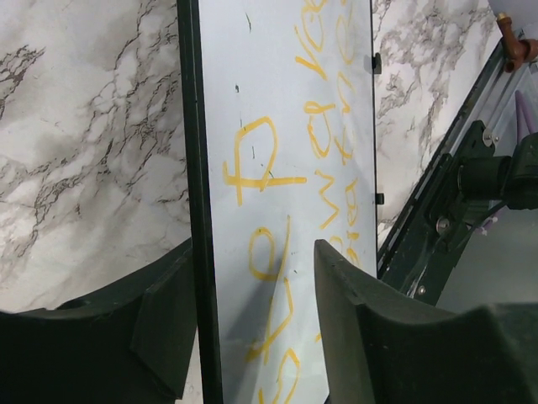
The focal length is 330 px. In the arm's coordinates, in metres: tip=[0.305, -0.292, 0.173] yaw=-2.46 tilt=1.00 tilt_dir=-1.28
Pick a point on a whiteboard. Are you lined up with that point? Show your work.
Whiteboard: at (287, 63)
Spot straight below the gripper: (257, 247)
Offset right in the image ≈ 0.022 m
Offset up in the image ≈ 0.093 m
Image right, in the arm's axes = (cos(yaw), sin(yaw)) = (cos(-2.46), sin(-2.46)) = (-0.777, -0.630)
Image up, in the arm's axes = (-sin(yaw), cos(yaw)) = (0.630, -0.777)
Move = offset right × image right + offset up × image up = 0.022 × (-0.777, -0.630) + 0.093 × (0.630, -0.777) = (0.041, -0.086) m
Target = tip + move = (0.305, -0.292) + (0.041, -0.086) = (0.346, -0.378) m
Distance to move = √(0.041² + (-0.086)²) = 0.095 m
Lined up (within 0.02 m)? 0.095 ≥ 0.02, so no
